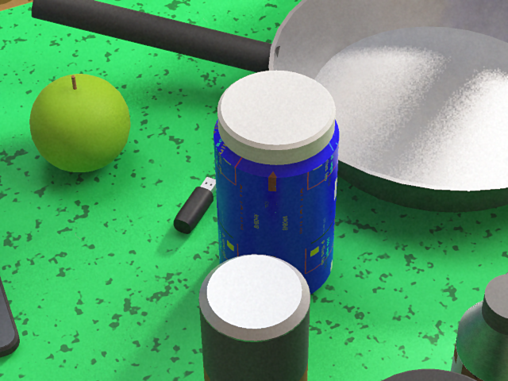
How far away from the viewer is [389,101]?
0.874 meters

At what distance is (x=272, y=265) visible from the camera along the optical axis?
0.597m

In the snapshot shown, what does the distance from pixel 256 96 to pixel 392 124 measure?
0.647 ft

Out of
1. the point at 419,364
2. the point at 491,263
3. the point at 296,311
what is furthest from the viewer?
the point at 491,263

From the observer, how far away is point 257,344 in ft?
1.878

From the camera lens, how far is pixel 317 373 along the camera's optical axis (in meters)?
0.716

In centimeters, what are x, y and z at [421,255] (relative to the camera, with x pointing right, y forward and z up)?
(10.6, 77.8, -4.1)

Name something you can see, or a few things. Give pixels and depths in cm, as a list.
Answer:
- plug [195,206]: 79.2 cm

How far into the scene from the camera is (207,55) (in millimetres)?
854

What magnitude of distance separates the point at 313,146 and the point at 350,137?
7.37 inches

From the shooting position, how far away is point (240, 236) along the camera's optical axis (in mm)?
713

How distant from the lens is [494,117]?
86.1 cm

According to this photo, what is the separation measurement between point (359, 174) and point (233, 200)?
11.6 cm

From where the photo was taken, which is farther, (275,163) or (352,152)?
(352,152)

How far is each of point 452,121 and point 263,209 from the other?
0.224 m

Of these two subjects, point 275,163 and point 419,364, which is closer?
point 275,163

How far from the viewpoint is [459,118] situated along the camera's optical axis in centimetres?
86.1

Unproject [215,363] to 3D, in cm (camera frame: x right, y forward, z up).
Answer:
(-1.9, 59.7, -8.4)
